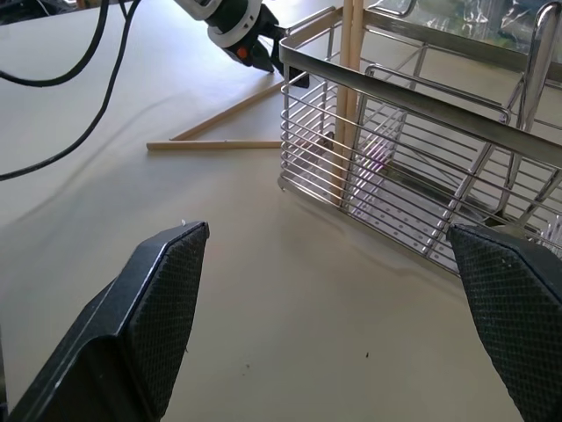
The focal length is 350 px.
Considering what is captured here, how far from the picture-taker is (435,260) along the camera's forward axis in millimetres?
265

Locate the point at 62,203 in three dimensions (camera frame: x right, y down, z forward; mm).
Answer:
(-197, -7, 316)

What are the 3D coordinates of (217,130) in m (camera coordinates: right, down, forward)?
(-0.068, -0.092, 0.394)

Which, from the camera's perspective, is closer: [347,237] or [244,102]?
[347,237]

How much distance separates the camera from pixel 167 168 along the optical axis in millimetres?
350

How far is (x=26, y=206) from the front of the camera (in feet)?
1.026

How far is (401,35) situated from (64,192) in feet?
1.042

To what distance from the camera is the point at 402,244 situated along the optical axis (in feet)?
0.926

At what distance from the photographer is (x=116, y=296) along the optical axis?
63 millimetres

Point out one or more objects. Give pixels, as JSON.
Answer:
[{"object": "basket", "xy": [414, 141]}]

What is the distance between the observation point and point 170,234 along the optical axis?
0.086 m

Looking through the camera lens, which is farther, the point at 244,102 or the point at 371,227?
the point at 244,102

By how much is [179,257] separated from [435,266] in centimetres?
24.3

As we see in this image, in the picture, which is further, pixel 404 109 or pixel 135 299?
pixel 404 109

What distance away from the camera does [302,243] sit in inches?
11.38

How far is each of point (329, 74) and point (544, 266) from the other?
15.8 centimetres

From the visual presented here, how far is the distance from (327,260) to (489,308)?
19.8 cm

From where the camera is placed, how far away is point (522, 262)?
0.231 ft
